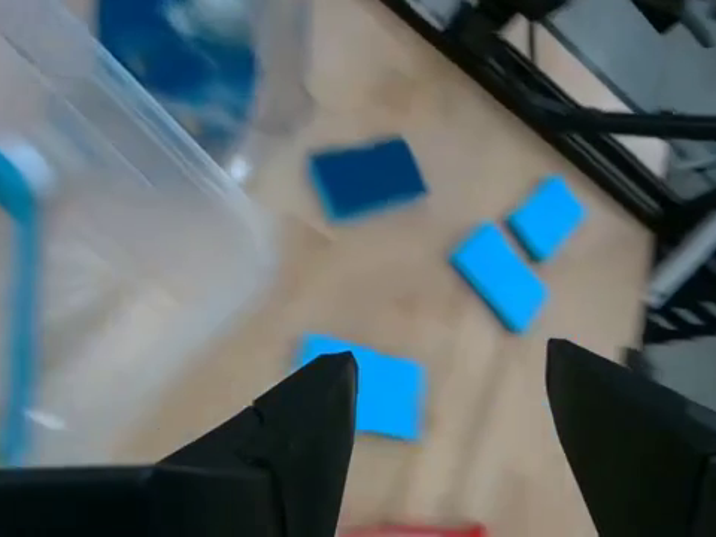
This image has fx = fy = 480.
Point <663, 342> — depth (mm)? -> 764 mm, roughly.
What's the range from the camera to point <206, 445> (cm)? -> 6.5 cm from the camera.
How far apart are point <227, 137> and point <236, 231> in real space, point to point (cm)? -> Estimated: 7.3 cm.
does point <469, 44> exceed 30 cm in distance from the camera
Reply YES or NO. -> YES
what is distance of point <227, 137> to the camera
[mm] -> It's 386 mm away.
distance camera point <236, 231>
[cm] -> Depth: 38.6 cm.
